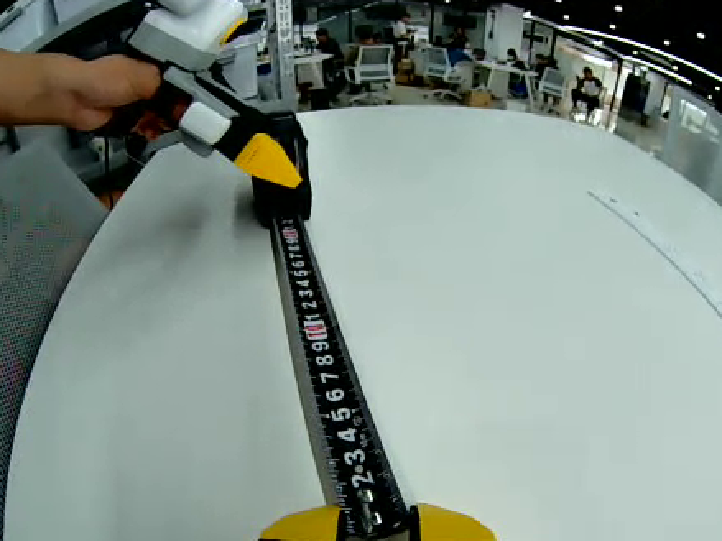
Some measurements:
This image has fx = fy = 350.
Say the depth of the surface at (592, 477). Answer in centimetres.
11 cm
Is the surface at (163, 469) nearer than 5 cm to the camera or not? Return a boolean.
false
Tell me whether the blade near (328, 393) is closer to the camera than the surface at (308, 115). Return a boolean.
true
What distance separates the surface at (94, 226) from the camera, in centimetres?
33 cm
